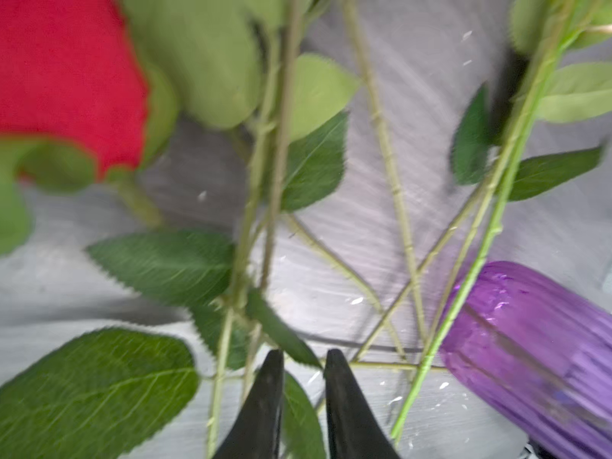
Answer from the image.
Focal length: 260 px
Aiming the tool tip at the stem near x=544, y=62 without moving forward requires 5 in right and 4 in up.
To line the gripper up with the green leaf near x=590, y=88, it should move 6 in right and 3 in up.
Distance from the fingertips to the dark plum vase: 7 in.
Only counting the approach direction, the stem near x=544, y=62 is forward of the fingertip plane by 3 in.
